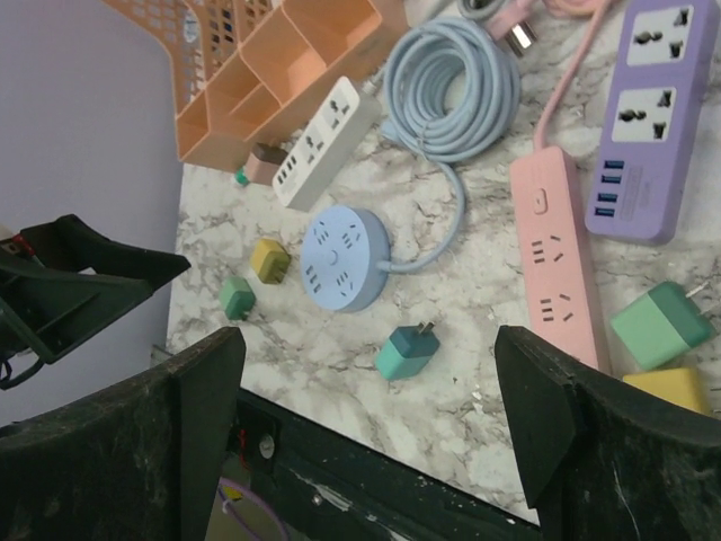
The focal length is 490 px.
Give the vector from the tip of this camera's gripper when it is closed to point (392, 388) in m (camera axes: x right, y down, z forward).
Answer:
(0.028, 0.095, 0.325)

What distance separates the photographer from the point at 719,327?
11.17 inches

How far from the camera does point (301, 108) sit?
568 millimetres

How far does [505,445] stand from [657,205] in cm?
21.5

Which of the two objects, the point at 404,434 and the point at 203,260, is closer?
the point at 404,434

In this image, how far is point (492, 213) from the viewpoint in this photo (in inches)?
15.92

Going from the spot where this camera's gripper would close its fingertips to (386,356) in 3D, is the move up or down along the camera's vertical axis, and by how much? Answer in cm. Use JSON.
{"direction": "down", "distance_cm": 5.6}

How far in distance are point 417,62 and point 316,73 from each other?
16.8 cm

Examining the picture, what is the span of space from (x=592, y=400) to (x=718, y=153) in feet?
0.958

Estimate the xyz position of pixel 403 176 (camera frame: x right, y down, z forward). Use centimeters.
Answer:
(4.3, -9.3, 48.0)

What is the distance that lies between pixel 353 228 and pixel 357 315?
0.093 m

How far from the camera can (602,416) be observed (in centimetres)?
7.7

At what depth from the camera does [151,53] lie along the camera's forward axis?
0.831m

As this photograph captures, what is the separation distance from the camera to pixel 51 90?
745 mm

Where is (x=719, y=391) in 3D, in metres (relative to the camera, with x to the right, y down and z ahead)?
(0.220, 0.074, 0.281)

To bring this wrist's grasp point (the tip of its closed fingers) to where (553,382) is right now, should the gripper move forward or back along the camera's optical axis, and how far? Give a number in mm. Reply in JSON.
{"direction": "back", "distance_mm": 54}

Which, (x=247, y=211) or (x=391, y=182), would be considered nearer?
(x=391, y=182)

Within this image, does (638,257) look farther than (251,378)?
No

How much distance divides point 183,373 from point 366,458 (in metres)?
0.425

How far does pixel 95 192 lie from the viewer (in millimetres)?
794

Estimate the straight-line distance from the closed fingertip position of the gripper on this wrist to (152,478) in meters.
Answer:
0.073

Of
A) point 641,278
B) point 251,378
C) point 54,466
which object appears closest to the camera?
point 54,466

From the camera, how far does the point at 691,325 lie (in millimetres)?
273

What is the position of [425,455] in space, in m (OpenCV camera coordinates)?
(0.059, 0.169, 0.440)

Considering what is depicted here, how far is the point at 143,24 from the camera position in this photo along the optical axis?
663 millimetres

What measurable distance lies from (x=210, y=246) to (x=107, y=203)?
0.654 feet

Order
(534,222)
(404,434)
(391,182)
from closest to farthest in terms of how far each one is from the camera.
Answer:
(534,222) < (404,434) < (391,182)
